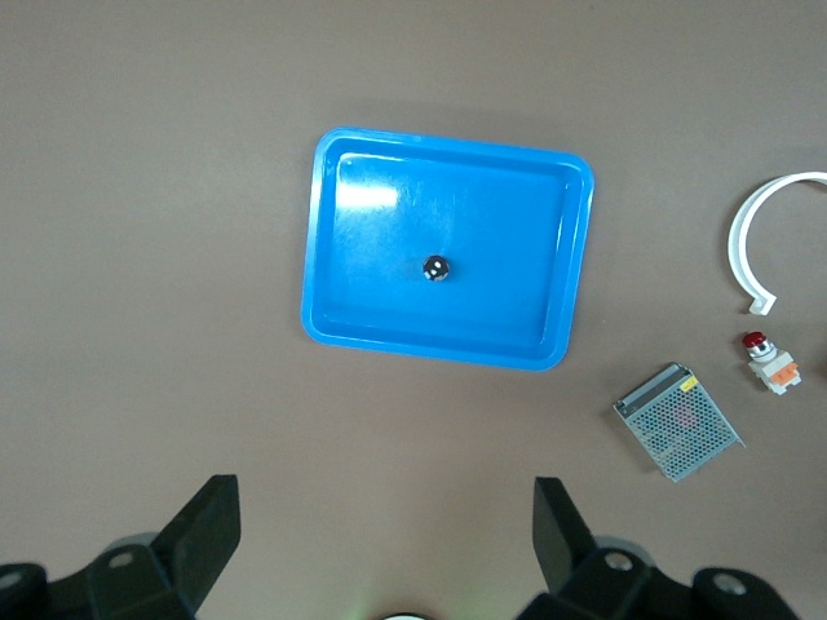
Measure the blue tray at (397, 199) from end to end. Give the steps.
Physical size ~ 33.1 cm
Edges: (309, 231), (580, 265)
Size in the image = sqrt((580 - 309)**2 + (265 - 231)**2) = 273 px
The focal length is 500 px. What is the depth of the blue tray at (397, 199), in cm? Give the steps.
Depth = focal length * physical size / size in the image = 500 * 33.1 / 273 = 60.6 cm
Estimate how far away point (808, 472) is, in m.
0.667
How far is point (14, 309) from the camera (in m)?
0.661
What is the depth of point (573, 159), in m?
0.583
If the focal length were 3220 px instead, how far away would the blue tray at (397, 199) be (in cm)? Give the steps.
Depth = focal length * physical size / size in the image = 3220 * 33.1 / 273 = 390.4 cm
